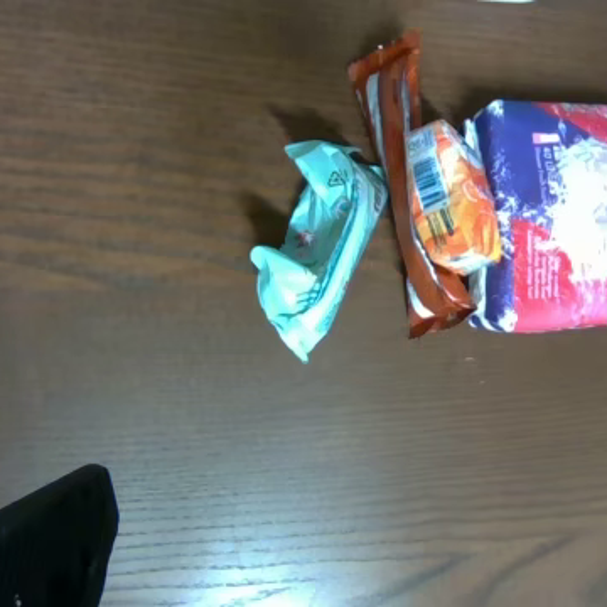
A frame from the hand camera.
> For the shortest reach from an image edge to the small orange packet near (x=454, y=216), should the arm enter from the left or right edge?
right
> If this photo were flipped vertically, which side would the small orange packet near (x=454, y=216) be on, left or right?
right
